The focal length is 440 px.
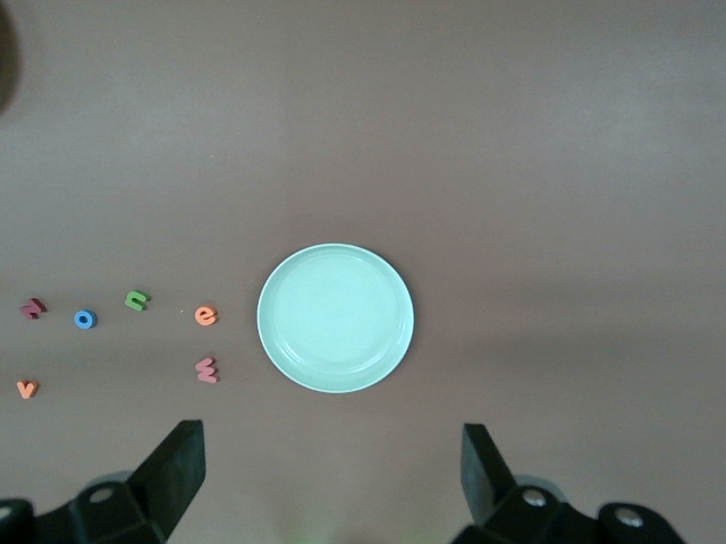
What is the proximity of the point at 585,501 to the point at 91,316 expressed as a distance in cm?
73.9

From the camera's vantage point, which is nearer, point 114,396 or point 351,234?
point 351,234

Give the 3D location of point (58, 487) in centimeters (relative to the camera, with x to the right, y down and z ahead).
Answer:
(-45.7, 31.9, 64.7)

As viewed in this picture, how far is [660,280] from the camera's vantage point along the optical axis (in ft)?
1.839

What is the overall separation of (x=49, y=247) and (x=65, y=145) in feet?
0.442

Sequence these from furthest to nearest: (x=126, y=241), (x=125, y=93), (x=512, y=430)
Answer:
(x=512, y=430) → (x=126, y=241) → (x=125, y=93)

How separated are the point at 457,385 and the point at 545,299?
0.535 feet

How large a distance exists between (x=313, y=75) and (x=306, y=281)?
0.251 m

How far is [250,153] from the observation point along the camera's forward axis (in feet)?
1.769

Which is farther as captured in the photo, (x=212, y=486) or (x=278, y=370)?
(x=212, y=486)

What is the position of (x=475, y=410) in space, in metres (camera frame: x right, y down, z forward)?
(0.152, 0.189, 0.604)

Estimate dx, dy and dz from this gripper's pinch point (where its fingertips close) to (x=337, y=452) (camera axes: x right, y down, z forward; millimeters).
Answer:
(-30, 196, 461)

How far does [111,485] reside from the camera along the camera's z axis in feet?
0.390

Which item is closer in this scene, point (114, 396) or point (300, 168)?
point (300, 168)

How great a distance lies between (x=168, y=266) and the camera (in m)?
0.572

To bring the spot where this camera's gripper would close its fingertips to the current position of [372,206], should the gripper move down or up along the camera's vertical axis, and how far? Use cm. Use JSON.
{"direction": "up", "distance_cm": 14.3}

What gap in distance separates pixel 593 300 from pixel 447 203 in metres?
0.232

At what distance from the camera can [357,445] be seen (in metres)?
0.621

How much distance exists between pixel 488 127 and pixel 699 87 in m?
0.249

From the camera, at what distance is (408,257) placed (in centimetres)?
56.2

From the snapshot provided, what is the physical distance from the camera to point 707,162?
20.85 inches

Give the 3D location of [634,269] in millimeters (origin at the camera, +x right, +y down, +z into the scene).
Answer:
(345, -6, 558)

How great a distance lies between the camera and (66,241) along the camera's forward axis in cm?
56.8

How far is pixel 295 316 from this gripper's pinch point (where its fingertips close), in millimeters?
421

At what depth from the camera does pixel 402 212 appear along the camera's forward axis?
1.805 ft

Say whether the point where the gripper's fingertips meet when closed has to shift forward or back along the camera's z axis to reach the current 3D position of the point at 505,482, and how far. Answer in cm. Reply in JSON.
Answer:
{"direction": "back", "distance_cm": 5.0}

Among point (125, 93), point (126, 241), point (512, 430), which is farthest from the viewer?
point (512, 430)
